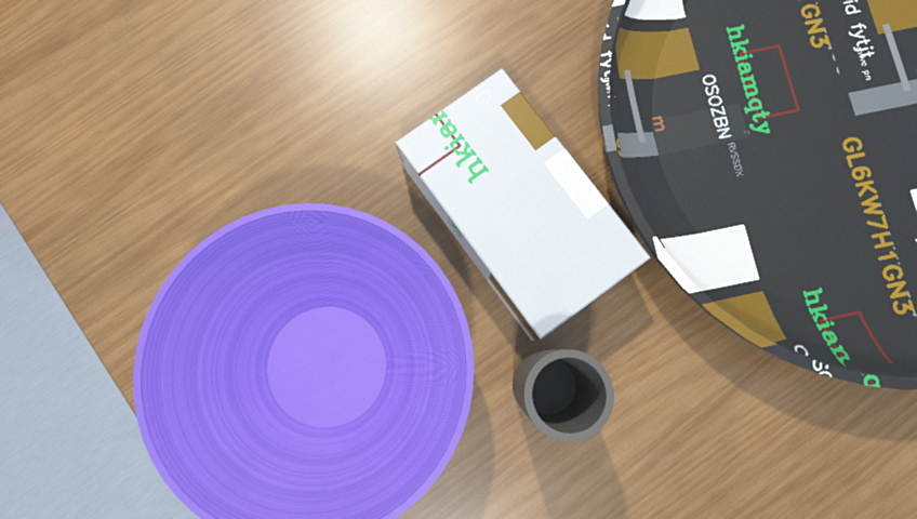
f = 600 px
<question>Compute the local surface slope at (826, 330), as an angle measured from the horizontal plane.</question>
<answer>24°</answer>
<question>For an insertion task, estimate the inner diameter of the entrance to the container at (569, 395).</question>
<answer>2.8 centimeters</answer>
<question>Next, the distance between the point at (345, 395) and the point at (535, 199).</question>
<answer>12.8 centimeters</answer>
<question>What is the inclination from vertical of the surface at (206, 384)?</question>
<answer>43°</answer>
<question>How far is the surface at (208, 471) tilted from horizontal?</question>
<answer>52°</answer>
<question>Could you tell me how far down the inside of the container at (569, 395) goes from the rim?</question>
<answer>5.8 centimeters</answer>
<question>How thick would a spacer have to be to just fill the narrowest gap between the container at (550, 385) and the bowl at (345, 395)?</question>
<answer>1.9 centimeters</answer>
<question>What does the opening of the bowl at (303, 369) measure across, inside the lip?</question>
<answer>13.3 centimeters</answer>
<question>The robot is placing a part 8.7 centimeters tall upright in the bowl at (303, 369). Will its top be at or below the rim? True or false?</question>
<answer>false</answer>
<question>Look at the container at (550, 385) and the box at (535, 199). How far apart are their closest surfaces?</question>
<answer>0.5 centimeters</answer>
